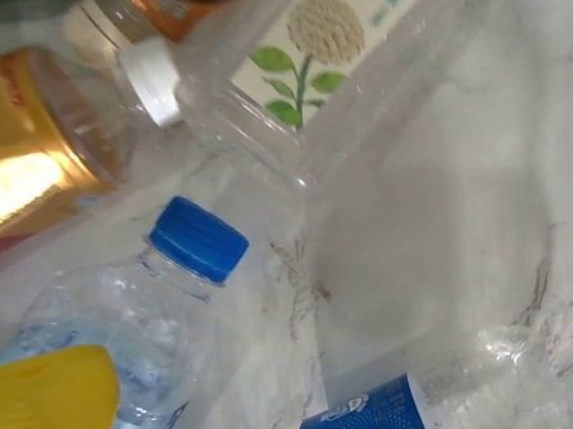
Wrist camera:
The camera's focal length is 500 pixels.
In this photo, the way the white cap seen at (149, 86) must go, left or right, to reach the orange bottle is left.
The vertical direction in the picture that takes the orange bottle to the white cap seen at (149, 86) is up.
